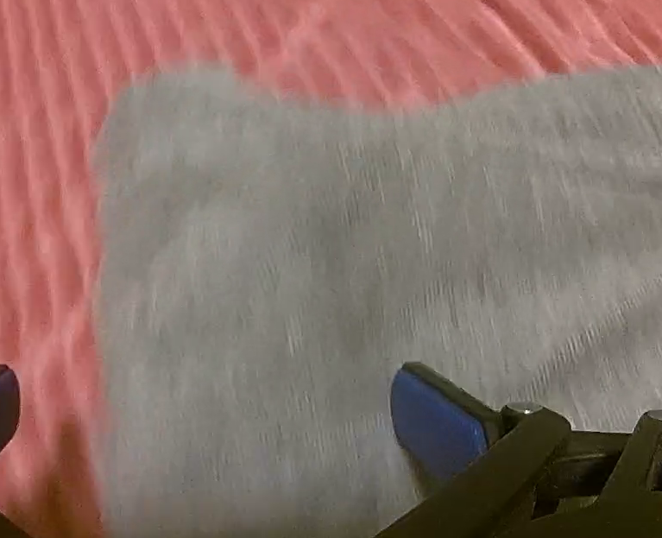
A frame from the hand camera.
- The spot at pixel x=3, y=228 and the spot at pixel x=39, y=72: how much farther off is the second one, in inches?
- 1.5 in
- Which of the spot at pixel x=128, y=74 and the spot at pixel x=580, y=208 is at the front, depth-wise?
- the spot at pixel x=580, y=208
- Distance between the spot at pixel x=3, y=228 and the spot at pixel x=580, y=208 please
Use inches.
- 8.2 in
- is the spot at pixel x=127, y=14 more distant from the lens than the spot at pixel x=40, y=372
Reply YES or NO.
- YES
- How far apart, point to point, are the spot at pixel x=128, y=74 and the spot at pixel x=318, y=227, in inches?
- 5.1 in
